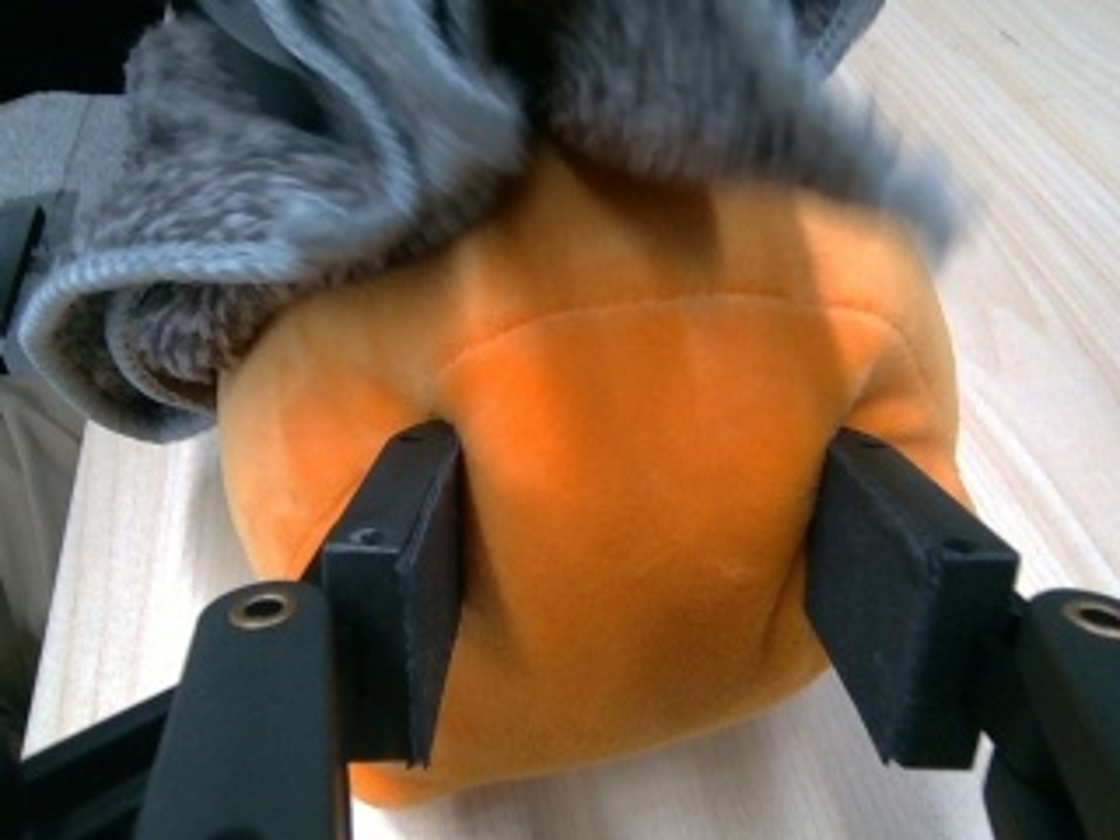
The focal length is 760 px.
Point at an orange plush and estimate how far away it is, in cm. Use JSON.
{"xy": [645, 337], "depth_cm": 8.4}
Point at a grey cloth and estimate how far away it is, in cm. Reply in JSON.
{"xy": [260, 208], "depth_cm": 9.2}
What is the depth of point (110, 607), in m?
0.16
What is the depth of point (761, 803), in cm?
14.0
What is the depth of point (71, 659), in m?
0.16
